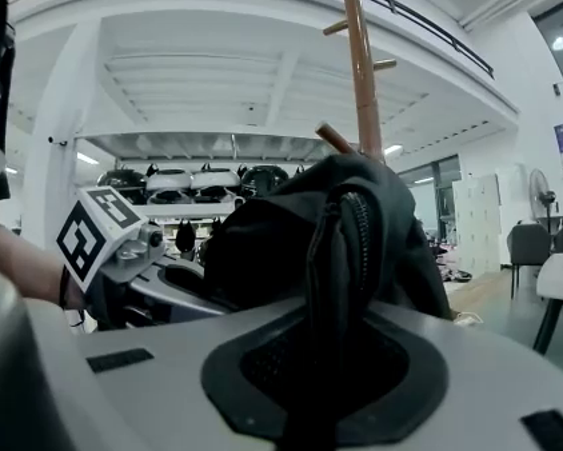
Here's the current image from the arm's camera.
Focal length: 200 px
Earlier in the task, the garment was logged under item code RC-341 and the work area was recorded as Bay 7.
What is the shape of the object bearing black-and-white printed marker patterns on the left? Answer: It is shaped like a cube.
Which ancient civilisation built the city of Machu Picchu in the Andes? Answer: The Inca civilisation
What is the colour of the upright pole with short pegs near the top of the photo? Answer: The upright pole is brown.
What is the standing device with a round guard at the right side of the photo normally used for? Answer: It is normally used to move air and cool people in a room.
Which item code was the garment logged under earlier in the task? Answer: RC-341
Find the distance between point x=238, y=108 and the camera. Use meters. Answer: Roughly 2.74 m
Which one is less deep in the scene, the pole seen at x=363, y=47 or point x=214, y=106? Answer: The pole seen at x=363, y=47
